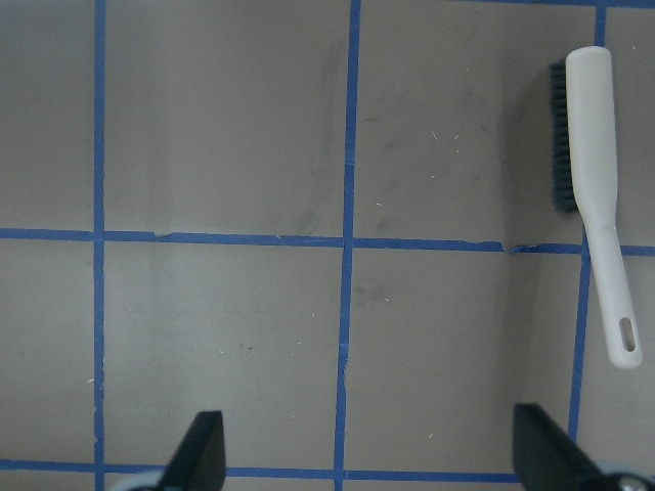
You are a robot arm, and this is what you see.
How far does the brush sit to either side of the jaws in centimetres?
21.9 centimeters right

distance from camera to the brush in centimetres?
41.0 centimeters

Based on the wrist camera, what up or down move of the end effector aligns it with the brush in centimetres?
7.6 centimeters up

